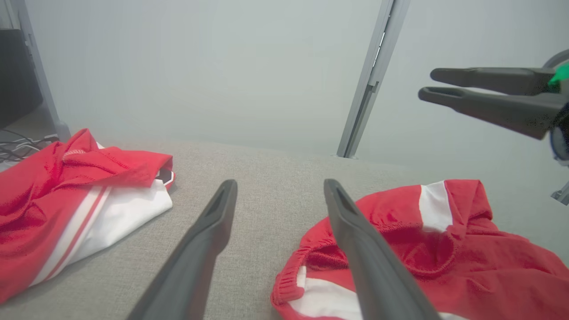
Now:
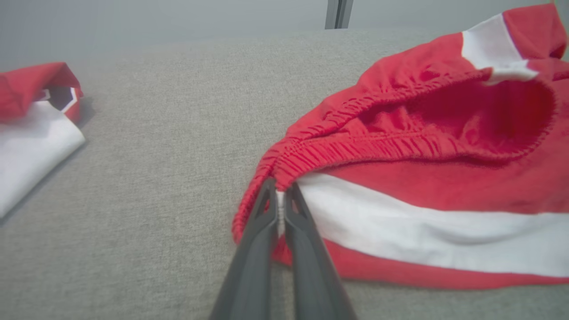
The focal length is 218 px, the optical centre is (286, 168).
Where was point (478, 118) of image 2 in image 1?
[412, 251]
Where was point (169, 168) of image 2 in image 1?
hidden
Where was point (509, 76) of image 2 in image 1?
[432, 229]
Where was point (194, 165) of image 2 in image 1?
[236, 240]
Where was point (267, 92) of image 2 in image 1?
[288, 201]
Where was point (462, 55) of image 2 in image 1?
[418, 205]
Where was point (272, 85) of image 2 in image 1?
[291, 196]
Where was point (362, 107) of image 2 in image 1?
hidden
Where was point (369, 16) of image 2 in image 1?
[372, 146]
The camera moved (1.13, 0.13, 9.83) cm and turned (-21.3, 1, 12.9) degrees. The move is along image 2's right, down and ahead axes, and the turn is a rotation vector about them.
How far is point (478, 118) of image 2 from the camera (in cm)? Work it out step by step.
Same point in image 1: (412, 251)
Lens distortion: too large to triangulate
Depth: about 12.8 cm
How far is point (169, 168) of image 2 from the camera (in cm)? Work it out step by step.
Same point in image 1: hidden, so can't triangulate
Depth: about 13.6 cm
